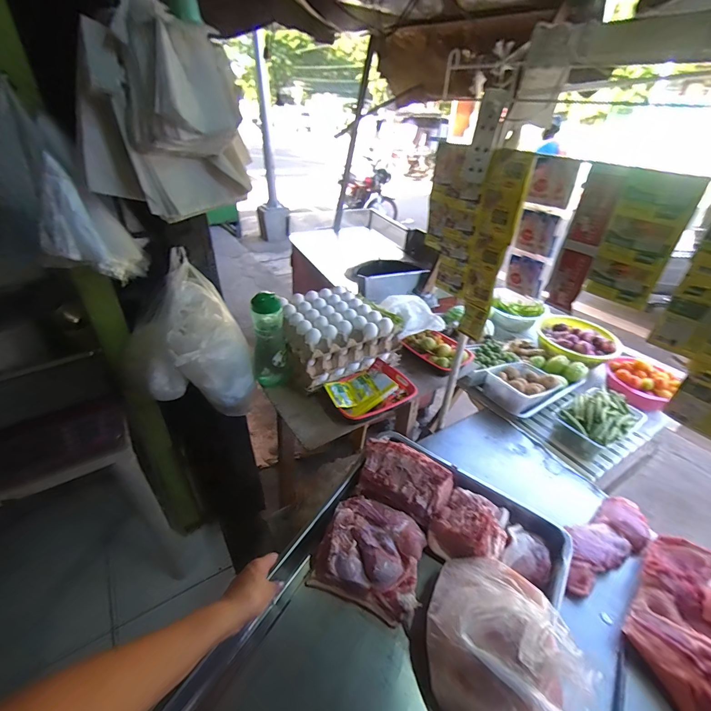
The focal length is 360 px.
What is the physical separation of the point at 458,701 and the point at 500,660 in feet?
0.278

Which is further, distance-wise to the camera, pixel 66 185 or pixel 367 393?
pixel 367 393

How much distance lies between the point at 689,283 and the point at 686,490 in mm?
1898

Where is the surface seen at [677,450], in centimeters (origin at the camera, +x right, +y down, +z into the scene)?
(185.0, 54.7, 208.5)

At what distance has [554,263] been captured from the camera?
0.655 metres

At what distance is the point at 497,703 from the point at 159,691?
1.238 feet

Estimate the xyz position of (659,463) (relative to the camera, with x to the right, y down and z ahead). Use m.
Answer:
(1.642, 0.582, 1.958)

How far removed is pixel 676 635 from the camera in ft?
2.034

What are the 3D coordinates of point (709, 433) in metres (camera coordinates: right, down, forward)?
(0.525, 0.116, 0.537)

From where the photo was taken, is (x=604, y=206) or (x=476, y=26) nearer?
(x=604, y=206)

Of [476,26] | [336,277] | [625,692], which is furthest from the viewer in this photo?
[336,277]

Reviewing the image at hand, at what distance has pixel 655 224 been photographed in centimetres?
50.9

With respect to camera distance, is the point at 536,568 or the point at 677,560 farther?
the point at 677,560

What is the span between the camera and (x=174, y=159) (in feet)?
2.195

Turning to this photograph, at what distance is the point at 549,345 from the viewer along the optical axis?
4.437 ft

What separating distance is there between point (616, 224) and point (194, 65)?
28.78 inches

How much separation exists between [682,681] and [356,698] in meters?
0.535

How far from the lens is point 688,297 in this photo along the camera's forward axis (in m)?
0.515

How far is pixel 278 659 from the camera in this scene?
516mm

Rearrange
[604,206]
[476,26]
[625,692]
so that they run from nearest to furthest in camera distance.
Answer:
1. [604,206]
2. [625,692]
3. [476,26]

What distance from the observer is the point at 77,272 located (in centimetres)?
90.1

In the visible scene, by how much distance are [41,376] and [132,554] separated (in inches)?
29.56

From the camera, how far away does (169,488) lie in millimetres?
1316
